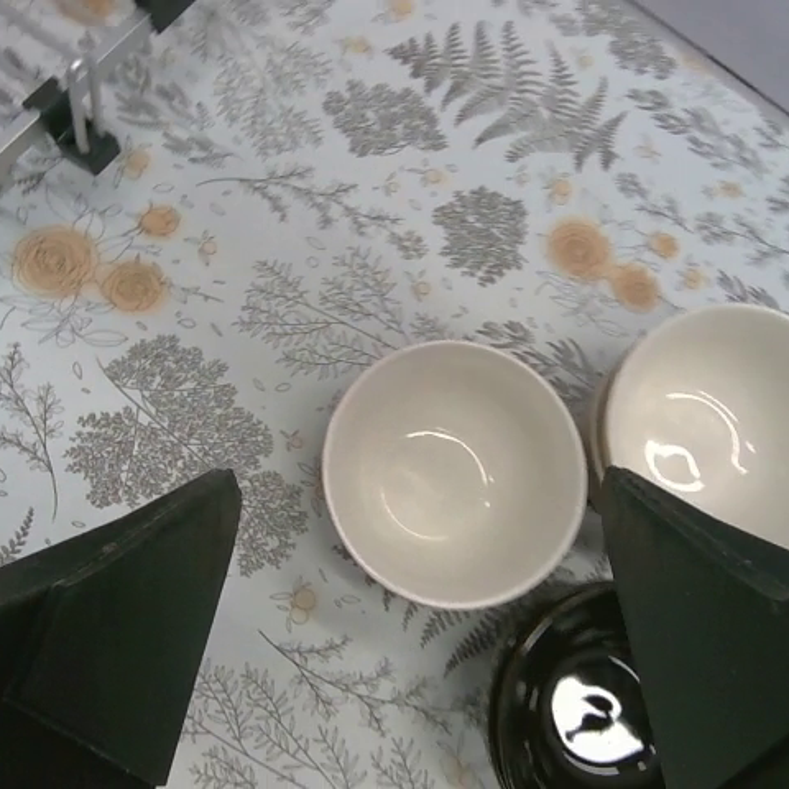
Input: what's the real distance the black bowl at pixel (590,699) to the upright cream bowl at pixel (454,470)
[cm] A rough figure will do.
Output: 13 centimeters
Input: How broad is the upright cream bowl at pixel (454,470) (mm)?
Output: 114 millimeters
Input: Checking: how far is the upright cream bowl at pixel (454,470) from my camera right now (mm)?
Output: 339 millimeters
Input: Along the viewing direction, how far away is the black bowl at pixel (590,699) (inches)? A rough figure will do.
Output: 11 inches
